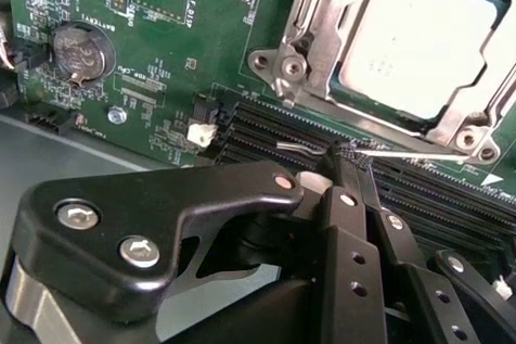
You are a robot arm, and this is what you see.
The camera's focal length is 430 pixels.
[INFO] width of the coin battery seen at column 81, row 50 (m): 0.025
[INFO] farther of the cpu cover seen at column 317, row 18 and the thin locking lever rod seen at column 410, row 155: thin locking lever rod
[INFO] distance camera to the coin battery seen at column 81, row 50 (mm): 162
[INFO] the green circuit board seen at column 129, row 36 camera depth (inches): 6.4
